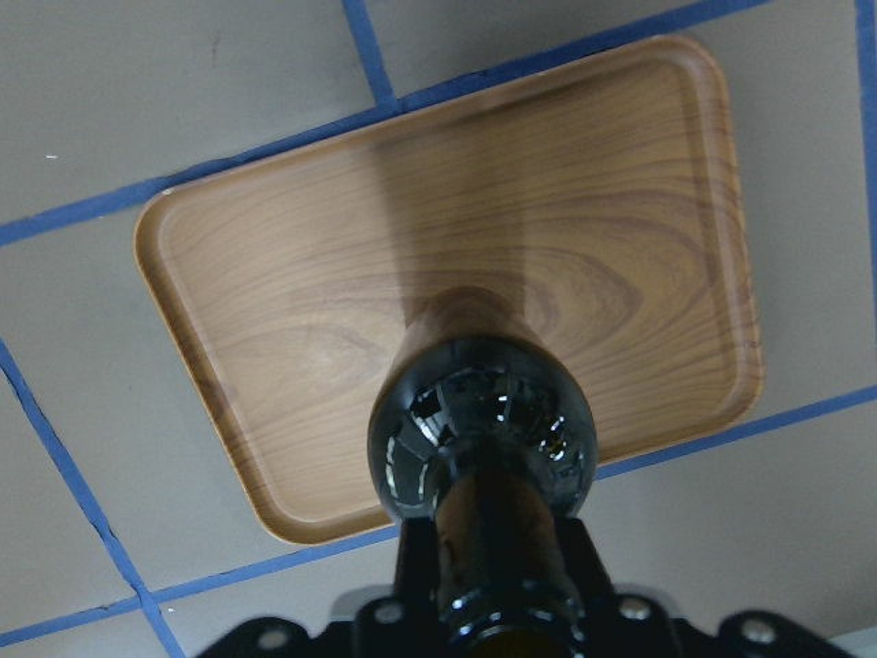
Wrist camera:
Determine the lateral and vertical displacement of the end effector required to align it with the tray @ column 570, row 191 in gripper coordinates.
It's 5.5 cm to the right and 11.2 cm up in the gripper's frame.
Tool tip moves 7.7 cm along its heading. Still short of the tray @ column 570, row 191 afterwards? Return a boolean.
True
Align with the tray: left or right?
Should be right.
